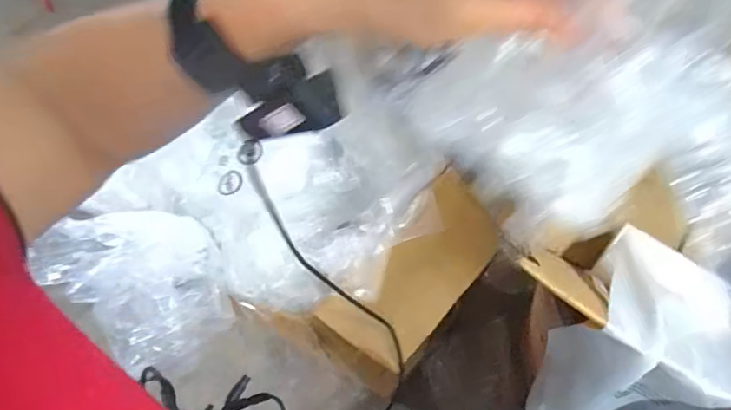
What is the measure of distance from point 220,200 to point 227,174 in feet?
0.110

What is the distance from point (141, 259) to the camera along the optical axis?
530 millimetres

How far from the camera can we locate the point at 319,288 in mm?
581

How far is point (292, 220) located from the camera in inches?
25.82

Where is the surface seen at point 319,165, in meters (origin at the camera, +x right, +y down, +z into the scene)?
(-0.058, -0.050, 0.681)

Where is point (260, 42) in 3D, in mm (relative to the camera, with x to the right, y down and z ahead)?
(-53, -84, 279)

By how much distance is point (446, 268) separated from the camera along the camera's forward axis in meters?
0.605

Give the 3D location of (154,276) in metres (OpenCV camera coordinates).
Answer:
(-0.210, 0.074, 0.535)

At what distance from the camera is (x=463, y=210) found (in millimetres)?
606

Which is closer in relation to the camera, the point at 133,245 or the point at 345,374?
the point at 133,245

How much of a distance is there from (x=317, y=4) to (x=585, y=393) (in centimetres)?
50.7

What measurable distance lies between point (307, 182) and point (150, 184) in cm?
18.5

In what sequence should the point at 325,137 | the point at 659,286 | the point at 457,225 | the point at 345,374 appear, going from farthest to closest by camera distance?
1. the point at 345,374
2. the point at 325,137
3. the point at 457,225
4. the point at 659,286

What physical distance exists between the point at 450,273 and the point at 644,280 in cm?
21.9

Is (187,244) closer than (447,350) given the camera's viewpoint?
Yes

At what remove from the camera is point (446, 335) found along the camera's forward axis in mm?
1043

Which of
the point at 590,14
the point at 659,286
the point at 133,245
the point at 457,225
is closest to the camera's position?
the point at 590,14

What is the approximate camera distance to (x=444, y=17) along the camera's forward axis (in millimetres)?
246

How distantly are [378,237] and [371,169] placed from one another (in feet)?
0.636

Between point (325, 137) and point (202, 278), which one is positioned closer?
point (202, 278)

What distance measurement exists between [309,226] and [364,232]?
10.0 cm

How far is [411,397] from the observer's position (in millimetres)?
992

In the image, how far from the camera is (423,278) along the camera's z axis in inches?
23.80
